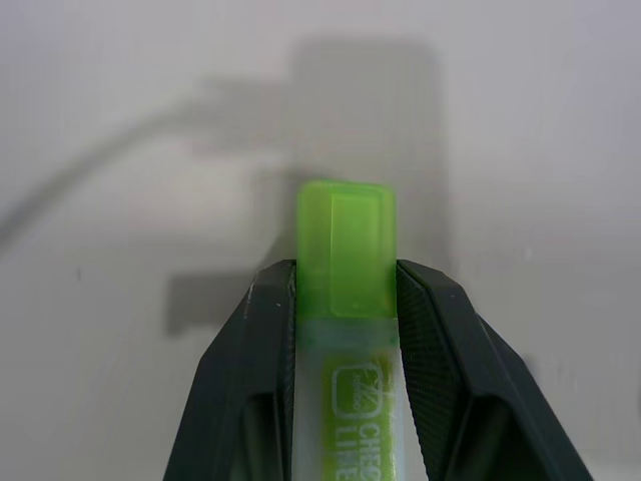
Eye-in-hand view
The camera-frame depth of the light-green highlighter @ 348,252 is 9.6 cm.
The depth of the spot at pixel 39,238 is 9.7 cm.
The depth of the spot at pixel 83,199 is 9.9 cm.
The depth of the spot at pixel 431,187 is 10.8 cm.
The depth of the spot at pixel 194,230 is 10.1 cm.
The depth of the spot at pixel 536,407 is 6.1 cm.
